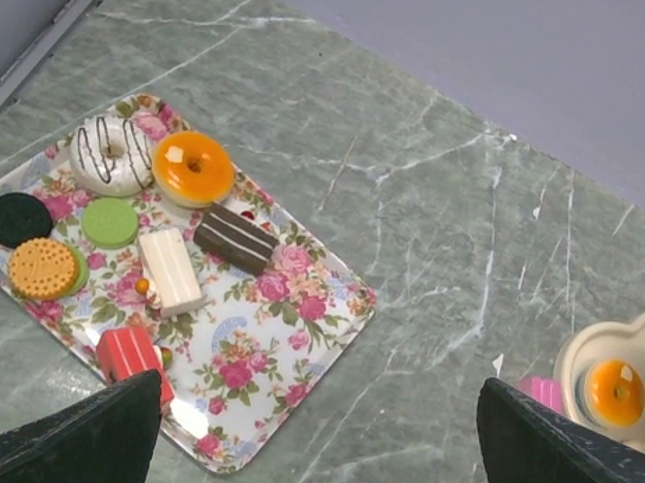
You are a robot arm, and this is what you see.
[request] Euclidean distance to the gripper's fingertips: which is smaller, that of the floral tray seen at (252, 352) or that of the white doughnut seen at (110, 152)? Name the object.
[reply] floral tray
[request] Which is it in the photo: is the orange doughnut seen at (194, 171) up or down from the floral tray seen at (252, 352)?
[reply] up
[request] Does the orange doughnut seen at (194, 171) lie to the right of the gripper in the frame? True or false?
[reply] False.
